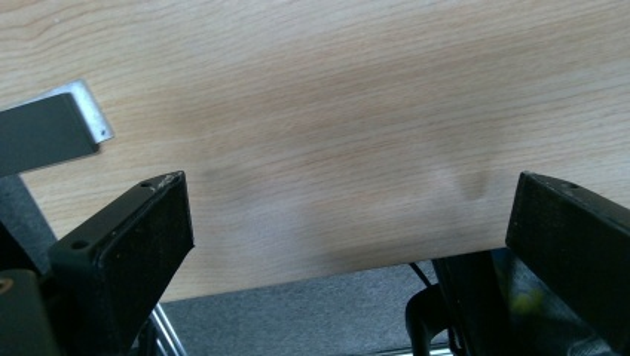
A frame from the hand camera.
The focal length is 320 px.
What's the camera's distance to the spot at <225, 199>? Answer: Around 139 mm.
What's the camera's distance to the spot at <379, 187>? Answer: Around 130 mm.
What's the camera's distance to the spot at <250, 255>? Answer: Around 149 mm.
